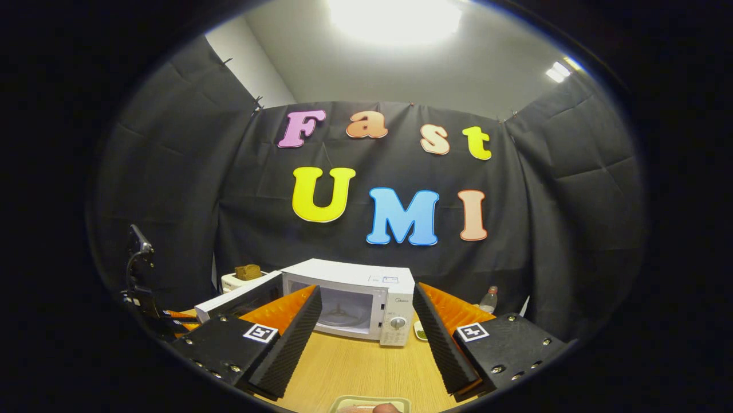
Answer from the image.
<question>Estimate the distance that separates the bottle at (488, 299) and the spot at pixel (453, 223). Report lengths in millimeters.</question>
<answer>505 mm.</answer>
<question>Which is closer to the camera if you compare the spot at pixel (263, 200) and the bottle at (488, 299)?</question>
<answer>The bottle at (488, 299).</answer>
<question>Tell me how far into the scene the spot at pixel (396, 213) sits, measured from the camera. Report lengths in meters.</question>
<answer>0.891 m.</answer>
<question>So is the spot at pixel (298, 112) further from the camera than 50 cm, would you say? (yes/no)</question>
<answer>Yes.</answer>
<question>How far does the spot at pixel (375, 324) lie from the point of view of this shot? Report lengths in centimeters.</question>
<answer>42.4 cm.</answer>
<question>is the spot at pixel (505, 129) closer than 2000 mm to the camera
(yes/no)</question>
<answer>Yes.</answer>
